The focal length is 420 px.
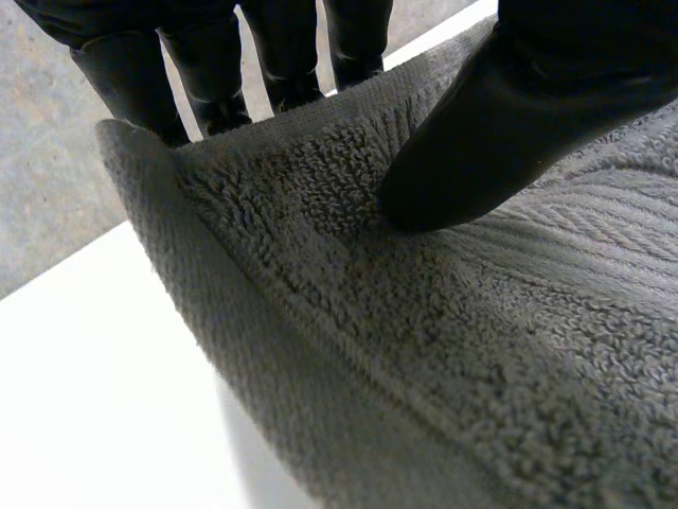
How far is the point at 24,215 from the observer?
1.526ft

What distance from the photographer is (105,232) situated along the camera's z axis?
0.509 metres

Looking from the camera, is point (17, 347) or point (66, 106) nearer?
point (17, 347)

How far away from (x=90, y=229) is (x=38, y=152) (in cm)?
9.9

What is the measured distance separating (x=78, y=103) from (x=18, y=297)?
0.734ft

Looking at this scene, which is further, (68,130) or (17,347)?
(68,130)

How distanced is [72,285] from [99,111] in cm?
20.6

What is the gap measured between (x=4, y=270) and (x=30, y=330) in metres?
0.176

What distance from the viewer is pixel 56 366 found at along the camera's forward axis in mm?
277

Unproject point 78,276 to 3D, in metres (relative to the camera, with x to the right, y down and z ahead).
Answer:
(-0.263, 0.018, 0.415)

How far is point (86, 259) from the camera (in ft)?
1.469

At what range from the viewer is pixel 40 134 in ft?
1.477

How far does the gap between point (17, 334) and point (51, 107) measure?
24.9 cm

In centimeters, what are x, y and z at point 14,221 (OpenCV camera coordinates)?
(-36.6, -4.1, 46.2)

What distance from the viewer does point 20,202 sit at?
0.460m

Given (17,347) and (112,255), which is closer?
(17,347)

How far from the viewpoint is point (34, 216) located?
18.50 inches

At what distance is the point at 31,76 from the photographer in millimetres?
432

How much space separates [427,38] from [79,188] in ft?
1.668

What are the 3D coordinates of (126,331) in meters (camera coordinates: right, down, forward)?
(-0.140, 0.048, 0.272)

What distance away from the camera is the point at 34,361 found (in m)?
0.298
